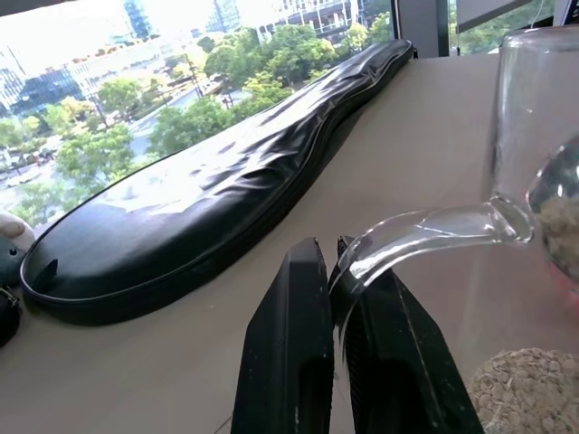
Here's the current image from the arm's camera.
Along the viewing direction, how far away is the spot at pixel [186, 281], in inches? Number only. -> 9.4
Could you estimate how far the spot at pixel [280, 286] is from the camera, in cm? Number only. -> 7.4
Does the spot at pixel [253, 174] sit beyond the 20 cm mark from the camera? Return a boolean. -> true
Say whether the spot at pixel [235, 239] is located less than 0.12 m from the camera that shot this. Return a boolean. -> false
